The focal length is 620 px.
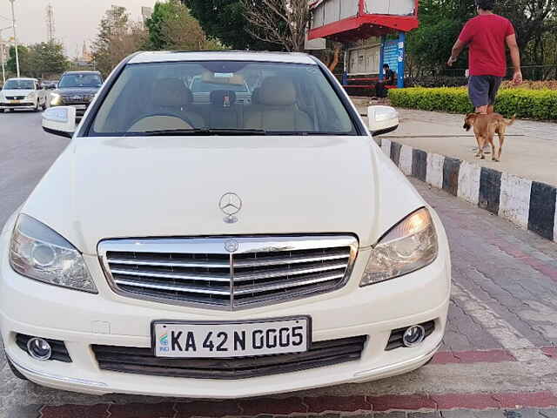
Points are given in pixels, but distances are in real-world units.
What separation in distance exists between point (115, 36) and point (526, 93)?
56395mm

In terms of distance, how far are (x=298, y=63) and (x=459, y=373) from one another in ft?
7.10

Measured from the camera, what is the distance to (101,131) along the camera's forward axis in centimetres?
332

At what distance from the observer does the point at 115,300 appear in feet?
7.13

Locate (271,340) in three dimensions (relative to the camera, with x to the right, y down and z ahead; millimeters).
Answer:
(-23, 459, 2154)

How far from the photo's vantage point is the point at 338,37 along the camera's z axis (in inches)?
1013

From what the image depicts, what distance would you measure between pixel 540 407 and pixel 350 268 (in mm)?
1045

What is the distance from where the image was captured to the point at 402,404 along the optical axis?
102 inches

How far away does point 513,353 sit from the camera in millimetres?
3045

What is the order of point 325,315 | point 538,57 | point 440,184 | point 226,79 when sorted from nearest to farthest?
point 325,315
point 226,79
point 440,184
point 538,57

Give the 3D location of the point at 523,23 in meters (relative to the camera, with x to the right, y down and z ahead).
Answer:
(10.89, -8.22, 27.53)

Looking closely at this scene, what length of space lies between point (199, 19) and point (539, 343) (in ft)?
101

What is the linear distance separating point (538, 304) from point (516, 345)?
684 millimetres

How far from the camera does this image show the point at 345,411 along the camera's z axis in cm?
252

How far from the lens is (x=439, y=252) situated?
2502 mm

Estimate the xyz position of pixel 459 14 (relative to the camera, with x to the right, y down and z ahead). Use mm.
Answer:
(9393, -10118, 32219)

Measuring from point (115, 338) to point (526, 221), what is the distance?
175 inches

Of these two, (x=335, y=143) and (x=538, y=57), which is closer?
(x=335, y=143)

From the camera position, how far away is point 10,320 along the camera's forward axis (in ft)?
7.35

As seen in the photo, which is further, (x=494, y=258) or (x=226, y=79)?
(x=494, y=258)

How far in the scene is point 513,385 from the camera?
8.96ft

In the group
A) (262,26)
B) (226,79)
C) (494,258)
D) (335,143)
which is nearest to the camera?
(335,143)

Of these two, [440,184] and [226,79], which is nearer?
[226,79]
